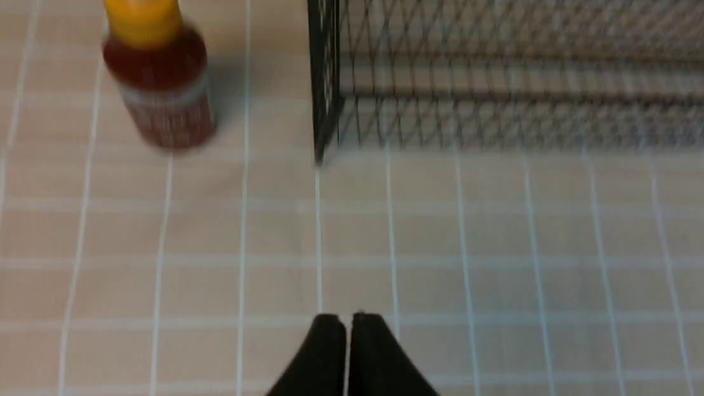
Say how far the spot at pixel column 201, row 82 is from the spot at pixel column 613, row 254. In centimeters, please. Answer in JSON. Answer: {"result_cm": 29.0}
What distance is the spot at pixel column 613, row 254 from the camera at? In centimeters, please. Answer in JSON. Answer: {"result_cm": 39.4}
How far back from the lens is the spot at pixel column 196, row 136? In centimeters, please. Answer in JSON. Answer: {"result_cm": 35.2}
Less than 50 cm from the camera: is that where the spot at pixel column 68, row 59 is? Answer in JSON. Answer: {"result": true}
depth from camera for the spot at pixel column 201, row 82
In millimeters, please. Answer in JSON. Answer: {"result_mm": 304}
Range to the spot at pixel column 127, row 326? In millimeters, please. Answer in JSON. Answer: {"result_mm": 329}
